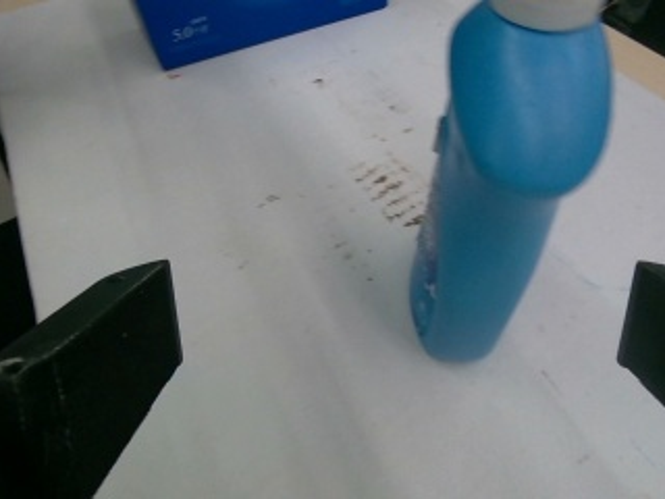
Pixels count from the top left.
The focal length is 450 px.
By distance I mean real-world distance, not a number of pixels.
### Any idea how far pixel (x=46, y=44) is from pixel (x=491, y=346)? A rough figure will do. Reply in plain English.
Looks like 513 mm.

### Pixel (x=589, y=32) is how far from pixel (x=651, y=177)? A rough figure will do. Reply in plain English.
It's about 252 mm.

### Distance of pixel (x=46, y=44) from the lens? A rough figure will do. Reply in plain English.
Close to 472 mm.

### Depth check: is pixel (x=576, y=418) in front of pixel (x=651, y=177) from the camera's point of view? True or false?
true

### What is the distance between the camera and pixel (x=589, y=32)? A rough figure will do. Reply in plain English.
Roughly 129 mm from the viewpoint.

### Depth reading at pixel (x=229, y=298)? A rough figure will do. Reply in plain English.
283 mm.

### What's the distance from my viewpoint to pixel (x=136, y=258)? A rough figure will do. Reply in plain English.
Around 304 mm.

